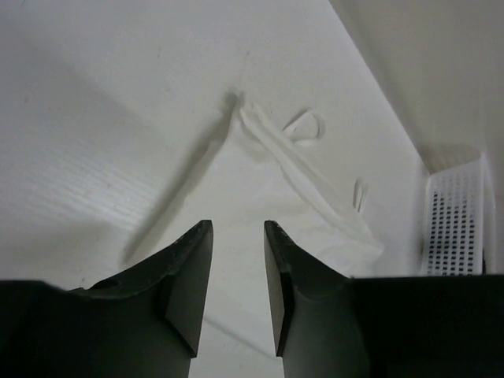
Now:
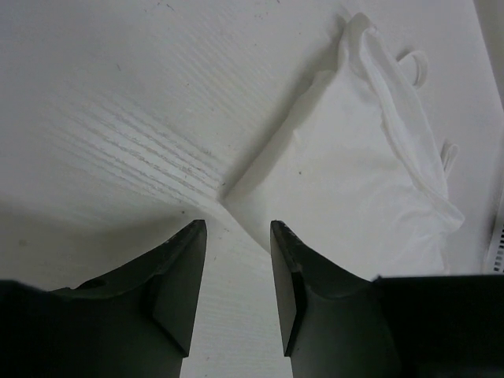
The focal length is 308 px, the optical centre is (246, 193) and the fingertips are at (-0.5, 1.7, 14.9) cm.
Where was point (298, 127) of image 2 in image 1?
[194, 192]
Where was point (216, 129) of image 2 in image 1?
[114, 203]
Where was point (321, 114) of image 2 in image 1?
[216, 177]
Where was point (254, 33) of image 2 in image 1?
[146, 119]
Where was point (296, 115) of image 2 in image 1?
[189, 182]
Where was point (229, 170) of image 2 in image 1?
[130, 236]
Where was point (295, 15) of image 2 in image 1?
[185, 98]
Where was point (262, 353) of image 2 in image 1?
out of view
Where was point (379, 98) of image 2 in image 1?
[275, 155]
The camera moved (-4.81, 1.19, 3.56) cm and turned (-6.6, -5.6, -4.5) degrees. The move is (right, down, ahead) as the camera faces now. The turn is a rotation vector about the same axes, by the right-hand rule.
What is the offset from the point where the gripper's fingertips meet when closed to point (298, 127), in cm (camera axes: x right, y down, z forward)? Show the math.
Match in image 1: (194, 192)
Lens distortion: small
Without the rotation = (194, 192) rotated by (6.6, 5.6, 4.5) degrees = (226, 154)
Shift in x = 226 - 298 = -72 px
Pixels from centre = 226 - 246 = -20 px
Depth = (focal length * move right - pixels from centre * move ahead) / shift = (308 * (-4.81) - (-20) * 3.56) / (-72) = (-1481.48 - (-71.2)) / (-72) = -1410.28 / (-72) = 19.6 cm
Right of the camera = (x - centre x) * depth / focal length = (298 - 246) * 19.6 / 308 = 3.3 cm
Down from the camera = (y - centre y) * depth / focal length = (127 - 193) * 19.6 / 308 = -4.2 cm
Offset = (right, down, depth) - fingertips = (3.3, -4.2, 19.6) - (-0.5, 1.7, 14.9) = (3.8, -5.9, 4.7) cm
Between the fingers? no
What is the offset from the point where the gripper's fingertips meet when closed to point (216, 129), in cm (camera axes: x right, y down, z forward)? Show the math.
Match in image 1: (114, 203)
Lens distortion: small
Without the rotation = (114, 203) rotated by (6.6, 5.6, 4.5) degrees = (149, 159)
Shift in x = 149 - 216 = -67 px
Pixels from centre = 149 - 246 = -97 px
Depth = (focal length * move right - pixels from centre * move ahead) / shift = (308 * (-4.81) - (-97) * 3.56) / (-67) = (-1481.48 - (-345.32)) / (-67) = -1136.16 / (-67) = 17.0 cm
Right of the camera = (x - centre x) * depth / focal length = (216 - 246) * 17.0 / 308 = -1.7 cm
Down from the camera = (y - centre y) * depth / focal length = (129 - 193) * 17.0 / 308 = -3.5 cm
Offset = (right, down, depth) - fingertips = (-1.7, -3.5, 17.0) - (-0.5, 1.7, 14.9) = (-1.2, -5.2, 2.1) cm
Between the fingers? no
